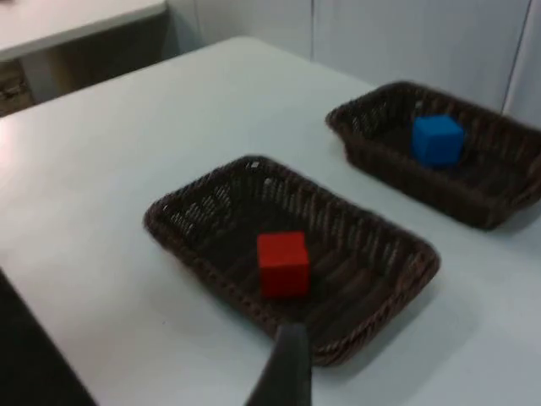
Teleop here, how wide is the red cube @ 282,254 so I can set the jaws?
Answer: 4.9 cm.
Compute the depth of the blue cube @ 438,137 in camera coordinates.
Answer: 67.7 cm.
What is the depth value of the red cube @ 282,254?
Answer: 52.3 cm.
